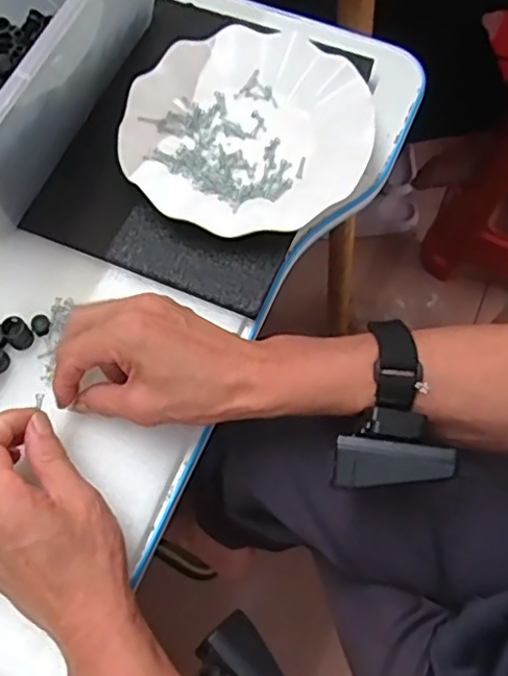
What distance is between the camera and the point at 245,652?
13.71 inches

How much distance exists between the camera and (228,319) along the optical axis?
1.503 feet

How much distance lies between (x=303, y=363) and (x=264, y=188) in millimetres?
160

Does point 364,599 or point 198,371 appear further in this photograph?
point 364,599

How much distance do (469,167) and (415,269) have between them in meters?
0.218

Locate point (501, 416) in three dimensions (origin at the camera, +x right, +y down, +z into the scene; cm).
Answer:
(14.2, 4.5, 37.1)

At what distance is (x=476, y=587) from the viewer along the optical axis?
17.44 inches

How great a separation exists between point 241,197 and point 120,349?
16.7 cm

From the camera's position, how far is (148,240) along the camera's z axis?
46.9cm

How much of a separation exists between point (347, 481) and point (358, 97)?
0.294 m

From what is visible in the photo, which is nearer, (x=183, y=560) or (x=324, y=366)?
(x=324, y=366)

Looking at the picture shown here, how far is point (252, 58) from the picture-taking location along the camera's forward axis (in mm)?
519

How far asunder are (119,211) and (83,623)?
28.4 cm

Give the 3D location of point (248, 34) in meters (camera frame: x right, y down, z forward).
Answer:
(-0.004, -0.244, 0.520)

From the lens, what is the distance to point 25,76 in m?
0.356

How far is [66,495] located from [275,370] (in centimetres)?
14.0

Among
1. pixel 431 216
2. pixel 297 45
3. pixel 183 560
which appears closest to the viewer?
pixel 297 45

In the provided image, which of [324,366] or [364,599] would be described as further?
[364,599]

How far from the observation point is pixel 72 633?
1.118 ft

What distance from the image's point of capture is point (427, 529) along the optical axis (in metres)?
0.447

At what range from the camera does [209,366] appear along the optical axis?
0.375m

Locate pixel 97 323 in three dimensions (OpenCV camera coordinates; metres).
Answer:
(-0.093, -0.008, 0.380)

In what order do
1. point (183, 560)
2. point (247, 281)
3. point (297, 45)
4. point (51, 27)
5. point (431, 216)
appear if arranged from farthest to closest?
point (431, 216) > point (183, 560) > point (297, 45) > point (247, 281) > point (51, 27)
